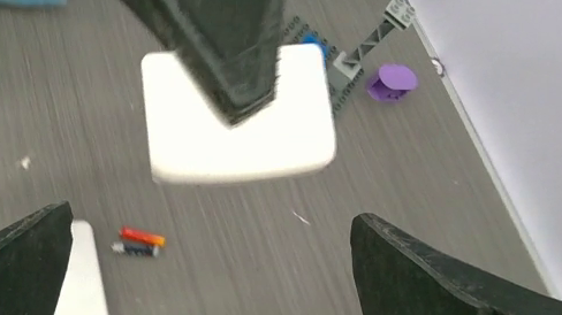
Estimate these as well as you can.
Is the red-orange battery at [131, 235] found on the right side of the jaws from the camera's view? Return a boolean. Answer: false
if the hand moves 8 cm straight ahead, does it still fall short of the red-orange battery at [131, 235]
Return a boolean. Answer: true
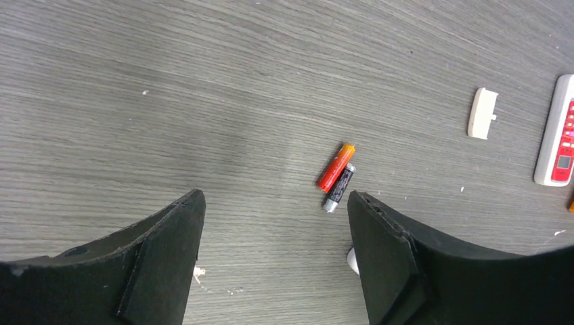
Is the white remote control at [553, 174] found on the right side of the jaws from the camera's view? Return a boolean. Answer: true
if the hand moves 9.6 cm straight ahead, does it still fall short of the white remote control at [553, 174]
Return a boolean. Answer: true
